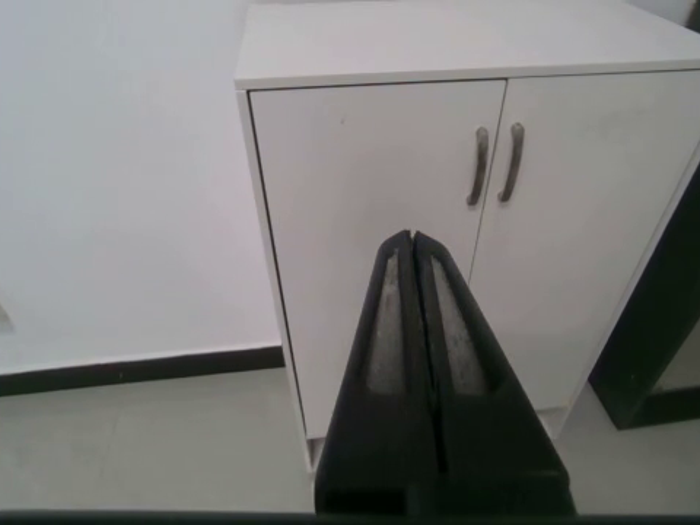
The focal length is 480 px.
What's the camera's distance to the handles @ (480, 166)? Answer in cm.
Roughly 51.2 centimeters.
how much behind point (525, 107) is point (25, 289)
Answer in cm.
Roughly 45.2 centimeters.
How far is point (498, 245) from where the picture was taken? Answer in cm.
Roughly 60.7 centimeters.
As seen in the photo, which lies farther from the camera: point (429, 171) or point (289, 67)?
Point (429, 171).
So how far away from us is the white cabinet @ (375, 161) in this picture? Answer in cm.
Roughly 50.3 centimeters.
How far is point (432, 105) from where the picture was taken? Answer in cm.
Roughly 47.2 centimeters.
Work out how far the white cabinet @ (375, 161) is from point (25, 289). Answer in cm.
Roughly 79.6 centimeters.
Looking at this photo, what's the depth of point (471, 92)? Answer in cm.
Roughly 46.8 centimeters.
